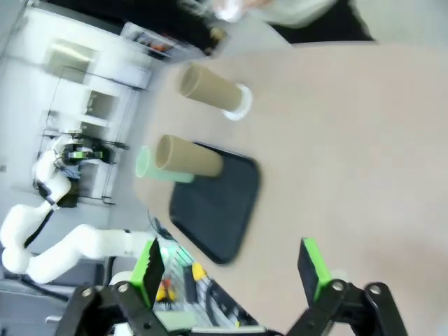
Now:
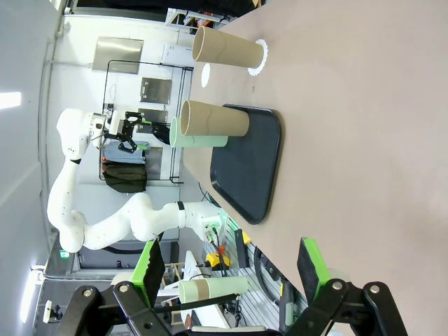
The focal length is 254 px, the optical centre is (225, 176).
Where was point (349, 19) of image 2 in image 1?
[345, 91]
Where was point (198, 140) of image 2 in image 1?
[166, 174]
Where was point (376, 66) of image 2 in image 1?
[365, 139]
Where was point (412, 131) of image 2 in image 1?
[389, 199]
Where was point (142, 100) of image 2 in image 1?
[87, 113]
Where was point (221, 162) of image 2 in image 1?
[185, 199]
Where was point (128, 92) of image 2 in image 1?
[74, 102]
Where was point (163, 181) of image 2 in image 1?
[94, 200]
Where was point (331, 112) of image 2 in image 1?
[315, 171]
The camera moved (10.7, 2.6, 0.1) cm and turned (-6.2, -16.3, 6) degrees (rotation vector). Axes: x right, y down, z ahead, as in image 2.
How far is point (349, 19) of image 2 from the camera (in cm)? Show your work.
Same point in image 1: (345, 91)
Lens distortion: too large to triangulate
Depth ≈ 31.9 cm
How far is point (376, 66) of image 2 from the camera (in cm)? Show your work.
Same point in image 1: (365, 139)
Lens distortion: too large to triangulate
Depth ≈ 28.7 cm
